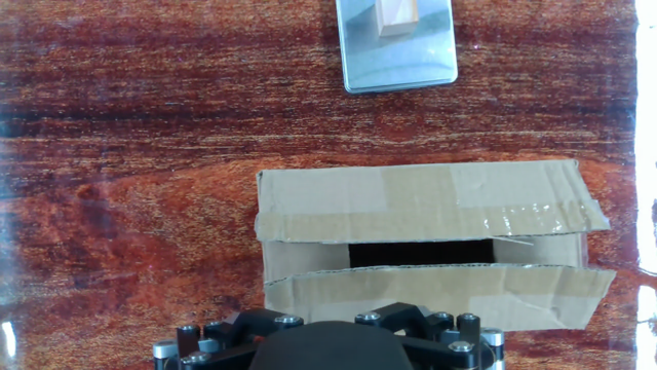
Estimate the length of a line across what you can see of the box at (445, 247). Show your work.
True span ≈ 20.8 cm
Opposite edges: (262, 253), (585, 244)
Apparent span = √((585 - 262)² + (253 - 244)²) = 323 px
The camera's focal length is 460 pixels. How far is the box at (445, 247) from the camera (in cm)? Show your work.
Depth = focal length × true span / apparent span = 460 × 20.8 / 323 = 29.6 cm
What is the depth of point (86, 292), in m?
0.446
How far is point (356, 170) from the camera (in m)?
0.305
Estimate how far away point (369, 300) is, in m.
0.285
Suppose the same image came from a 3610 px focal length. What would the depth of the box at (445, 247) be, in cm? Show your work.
Depth = focal length × true span / apparent span = 3610 × 20.8 / 323 = 232.5 cm
